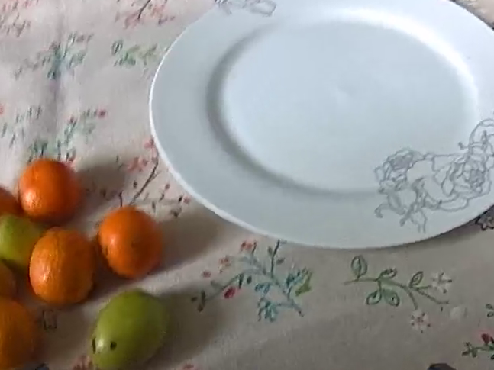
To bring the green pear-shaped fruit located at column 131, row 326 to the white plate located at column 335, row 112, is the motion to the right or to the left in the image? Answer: Right.
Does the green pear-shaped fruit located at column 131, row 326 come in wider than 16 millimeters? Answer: Yes.
